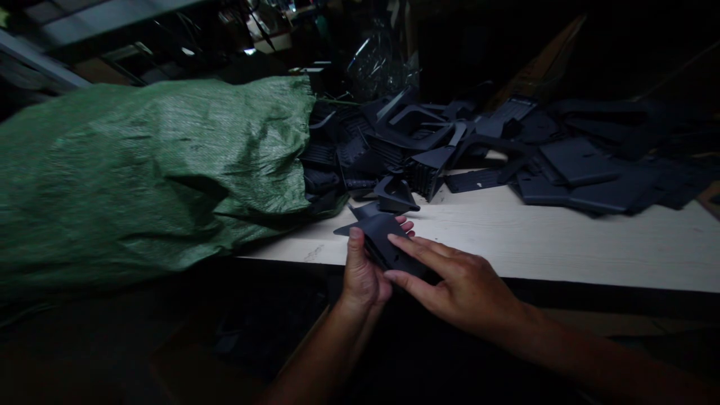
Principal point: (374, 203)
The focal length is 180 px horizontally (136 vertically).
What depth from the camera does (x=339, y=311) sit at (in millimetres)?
222

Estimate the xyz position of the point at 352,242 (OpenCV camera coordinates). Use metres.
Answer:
(-0.026, 0.063, 0.215)

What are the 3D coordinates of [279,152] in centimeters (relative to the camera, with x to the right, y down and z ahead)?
(-16.9, -11.9, 31.8)

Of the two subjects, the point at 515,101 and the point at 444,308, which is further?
the point at 515,101

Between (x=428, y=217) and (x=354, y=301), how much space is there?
0.266 metres

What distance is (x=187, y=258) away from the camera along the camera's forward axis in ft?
1.203

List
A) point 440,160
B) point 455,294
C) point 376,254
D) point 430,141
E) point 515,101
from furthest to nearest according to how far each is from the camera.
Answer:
point 515,101, point 430,141, point 440,160, point 376,254, point 455,294

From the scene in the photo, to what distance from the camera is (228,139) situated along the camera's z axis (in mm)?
293

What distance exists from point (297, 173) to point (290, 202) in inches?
3.16

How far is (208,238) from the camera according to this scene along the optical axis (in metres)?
0.381

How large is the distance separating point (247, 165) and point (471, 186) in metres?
0.461

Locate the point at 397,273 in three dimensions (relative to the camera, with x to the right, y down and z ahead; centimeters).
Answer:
(2.8, 11.5, 21.9)

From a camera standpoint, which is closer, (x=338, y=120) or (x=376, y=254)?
(x=376, y=254)

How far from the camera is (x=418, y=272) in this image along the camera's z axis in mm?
234

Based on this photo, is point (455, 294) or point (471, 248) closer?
point (455, 294)

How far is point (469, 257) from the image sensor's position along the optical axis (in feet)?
0.646

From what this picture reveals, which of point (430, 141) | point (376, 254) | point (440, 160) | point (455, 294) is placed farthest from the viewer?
point (430, 141)

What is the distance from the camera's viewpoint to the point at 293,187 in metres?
0.337

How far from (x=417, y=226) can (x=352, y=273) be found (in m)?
0.221

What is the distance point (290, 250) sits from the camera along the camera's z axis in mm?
421

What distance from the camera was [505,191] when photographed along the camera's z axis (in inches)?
15.66

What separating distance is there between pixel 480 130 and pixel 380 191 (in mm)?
351

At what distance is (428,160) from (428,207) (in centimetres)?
15.7
